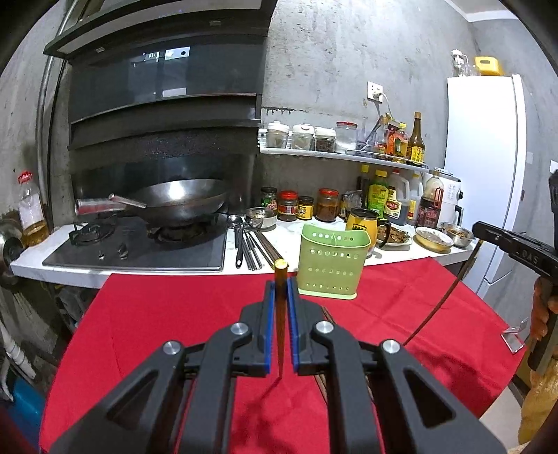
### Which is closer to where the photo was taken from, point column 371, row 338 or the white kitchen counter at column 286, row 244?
That would be point column 371, row 338.

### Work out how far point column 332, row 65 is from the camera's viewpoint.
68.6 cm, roughly.

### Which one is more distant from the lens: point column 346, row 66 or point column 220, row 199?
Point column 346, row 66 is further.

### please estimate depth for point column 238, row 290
It's roughly 45.0 cm from the lens.

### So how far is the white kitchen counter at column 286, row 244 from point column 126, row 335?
Somewhere around 51.7 cm.

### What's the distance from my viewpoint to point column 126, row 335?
Around 28.4 cm.

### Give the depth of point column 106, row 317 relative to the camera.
Around 30.5 cm.

